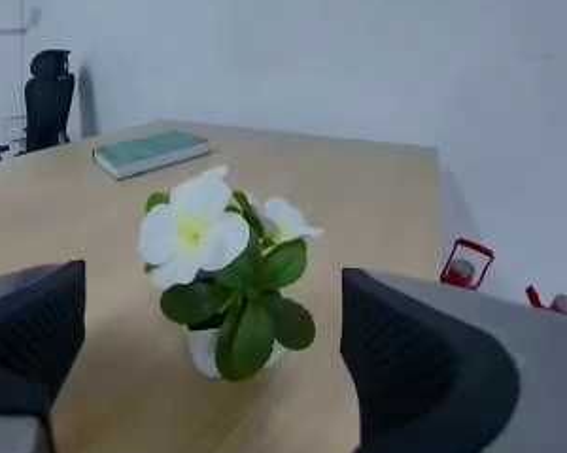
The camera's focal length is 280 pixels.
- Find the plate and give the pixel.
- I can't tell, because I don't see any plate.
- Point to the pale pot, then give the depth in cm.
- (205, 353), 19.4cm
